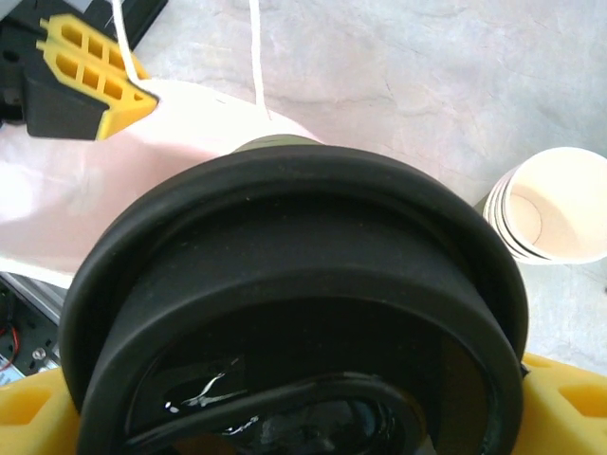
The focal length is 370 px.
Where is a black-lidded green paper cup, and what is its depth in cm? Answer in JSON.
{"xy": [294, 284], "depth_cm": 5.0}
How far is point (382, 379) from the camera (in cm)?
6.3
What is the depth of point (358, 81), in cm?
47.5
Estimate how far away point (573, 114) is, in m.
0.435
